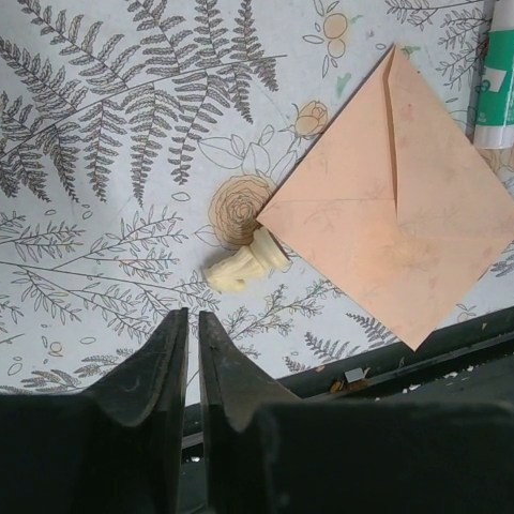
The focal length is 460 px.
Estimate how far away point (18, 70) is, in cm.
18.9
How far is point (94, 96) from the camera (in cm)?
20.1
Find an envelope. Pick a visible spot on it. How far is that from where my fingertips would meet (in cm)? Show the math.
Where the fingertips would meet: pixel (191, 320), depth ≈ 14.9 cm
Envelope: pixel (393, 208), depth ≈ 26.4 cm
Ahead = object depth - fingertip depth = 26.4 - 14.9 = 11.5 cm
Right of the fingertips ≈ 11.5 cm
Down from the fingertips ≈ -5.0 cm
Straight-line distance = √(ahead² + right² + down²) = √(11.5² + 11.5² + (-5.0)²) = 17.0 cm
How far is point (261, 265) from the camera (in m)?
0.236
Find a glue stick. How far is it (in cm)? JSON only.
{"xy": [494, 101], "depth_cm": 24.6}
